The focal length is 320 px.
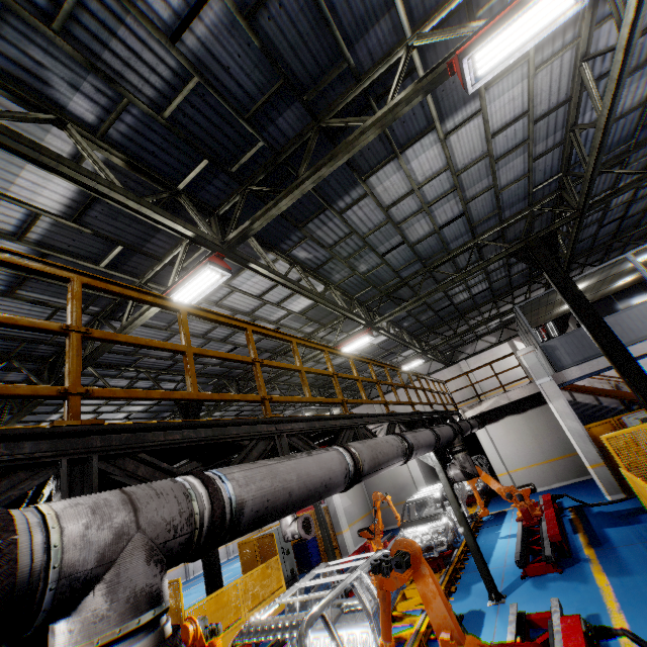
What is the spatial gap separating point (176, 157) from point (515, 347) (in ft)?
80.6

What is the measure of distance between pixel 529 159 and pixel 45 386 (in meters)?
11.0

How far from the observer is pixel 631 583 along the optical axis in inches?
237

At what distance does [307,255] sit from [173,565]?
8.35m

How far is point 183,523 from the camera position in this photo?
1861 millimetres

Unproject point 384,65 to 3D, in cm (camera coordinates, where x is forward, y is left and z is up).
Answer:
(538, -102, 429)

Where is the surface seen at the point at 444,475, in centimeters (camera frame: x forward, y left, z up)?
(800, -299, -376)

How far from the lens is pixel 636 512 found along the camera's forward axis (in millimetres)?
8992

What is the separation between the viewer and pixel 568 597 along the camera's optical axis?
6266 mm

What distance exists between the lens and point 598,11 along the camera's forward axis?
5.86 meters

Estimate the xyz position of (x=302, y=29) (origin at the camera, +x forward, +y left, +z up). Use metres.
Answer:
(4.76, 0.31, 4.32)

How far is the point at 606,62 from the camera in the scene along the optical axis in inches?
269

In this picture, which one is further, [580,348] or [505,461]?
[505,461]

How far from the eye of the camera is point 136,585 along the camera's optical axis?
1.55 metres

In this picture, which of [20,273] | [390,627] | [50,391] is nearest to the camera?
[50,391]

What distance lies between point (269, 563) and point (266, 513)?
1167cm

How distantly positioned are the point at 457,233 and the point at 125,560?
11628 millimetres

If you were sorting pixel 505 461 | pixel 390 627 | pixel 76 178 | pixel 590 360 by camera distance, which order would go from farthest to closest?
1. pixel 505 461
2. pixel 590 360
3. pixel 76 178
4. pixel 390 627

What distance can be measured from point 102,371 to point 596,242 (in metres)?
22.1

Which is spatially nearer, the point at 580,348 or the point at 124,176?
the point at 124,176

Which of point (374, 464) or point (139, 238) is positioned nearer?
point (374, 464)

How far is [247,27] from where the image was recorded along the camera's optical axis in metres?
4.49

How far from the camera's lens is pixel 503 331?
78.7ft
